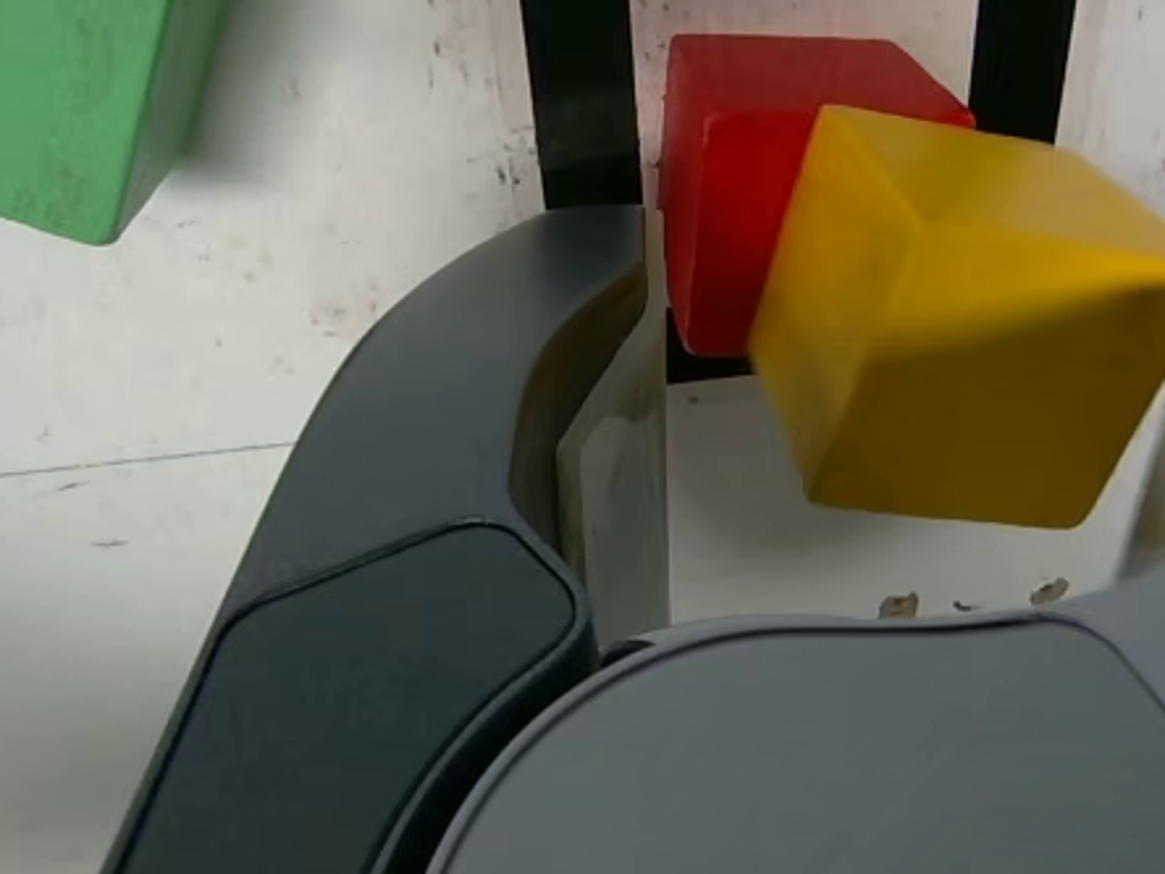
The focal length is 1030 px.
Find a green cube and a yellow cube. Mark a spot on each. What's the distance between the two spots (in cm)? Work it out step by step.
Green cube: pixel (14, 6), depth ≈ 12.6 cm
Yellow cube: pixel (977, 318), depth ≈ 11.9 cm
Difference in the image plane ≈ 12.3 cm
Depth difference = 12.6 − 11.9 = 0.7 cm
Total distance = √(difference in the image plane² + depth difference²) = √(12.3² + 0.7²) = 12.3 cm
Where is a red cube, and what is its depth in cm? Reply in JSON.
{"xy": [743, 95], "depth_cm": 15.1}
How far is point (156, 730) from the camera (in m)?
0.252
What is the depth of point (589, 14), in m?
0.173
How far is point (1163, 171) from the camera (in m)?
0.202
